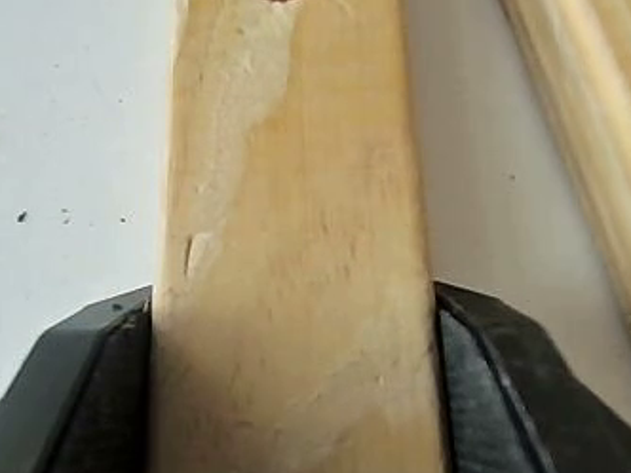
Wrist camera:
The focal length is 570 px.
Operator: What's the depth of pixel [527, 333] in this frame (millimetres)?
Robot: 73 millimetres
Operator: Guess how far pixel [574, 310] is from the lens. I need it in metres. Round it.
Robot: 0.09 metres
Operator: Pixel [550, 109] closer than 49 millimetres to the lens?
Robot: no
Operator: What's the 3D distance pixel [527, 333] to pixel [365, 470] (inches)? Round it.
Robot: 1 inch
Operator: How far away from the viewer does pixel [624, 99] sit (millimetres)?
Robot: 86 millimetres
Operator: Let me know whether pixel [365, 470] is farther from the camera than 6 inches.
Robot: no
